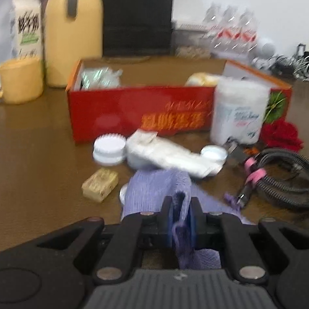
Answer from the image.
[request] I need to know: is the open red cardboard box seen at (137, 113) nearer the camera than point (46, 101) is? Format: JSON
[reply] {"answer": true}
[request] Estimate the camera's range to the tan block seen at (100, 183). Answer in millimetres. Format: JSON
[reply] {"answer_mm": 218}
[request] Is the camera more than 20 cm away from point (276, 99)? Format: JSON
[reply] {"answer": true}
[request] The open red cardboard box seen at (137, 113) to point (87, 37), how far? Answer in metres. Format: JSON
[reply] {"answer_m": 0.30}
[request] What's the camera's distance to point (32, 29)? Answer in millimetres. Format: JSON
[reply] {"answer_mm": 502}
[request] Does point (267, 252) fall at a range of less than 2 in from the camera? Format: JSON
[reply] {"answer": false}
